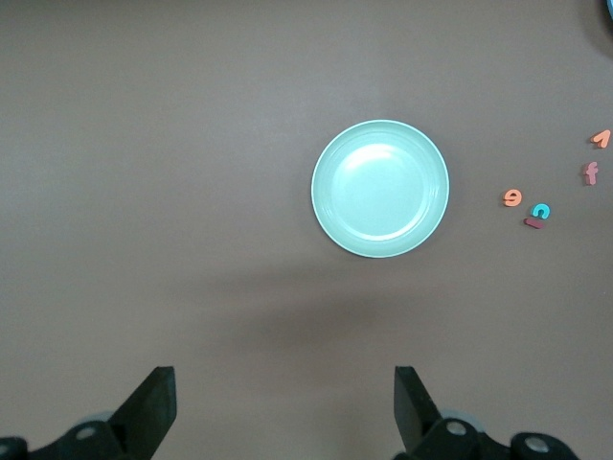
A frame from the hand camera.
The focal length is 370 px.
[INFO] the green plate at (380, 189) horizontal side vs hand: right
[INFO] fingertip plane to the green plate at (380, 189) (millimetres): 399
